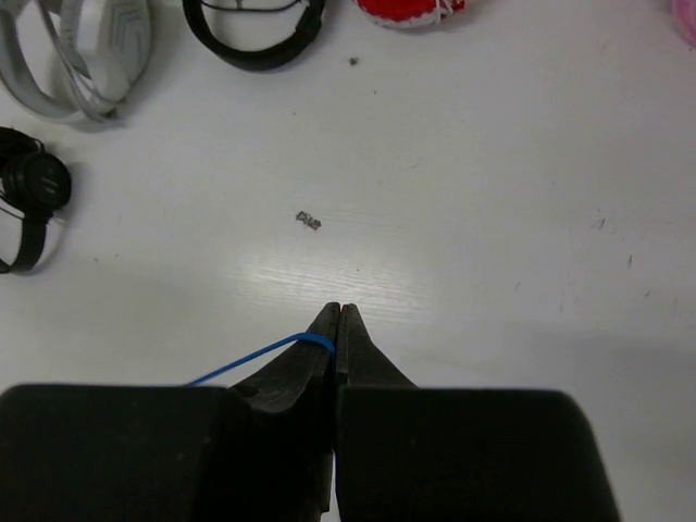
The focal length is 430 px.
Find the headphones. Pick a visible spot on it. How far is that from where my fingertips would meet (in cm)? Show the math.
Where the fingertips would meet: pixel (340, 312), depth ≈ 14.9 cm
Headphones: pixel (37, 184), depth ≈ 47.4 cm
Ahead = object depth - fingertip depth = 47.4 - 14.9 = 32.5 cm
Right of the fingertips ≈ -35.4 cm
Down from the fingertips ≈ -10.2 cm
Distance = √(ahead² + right² + down²) = √(32.5² + (-35.4)² + (-10.2)²) = 49.1 cm
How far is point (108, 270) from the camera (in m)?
0.491
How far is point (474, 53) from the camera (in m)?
0.395
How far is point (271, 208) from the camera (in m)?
0.438
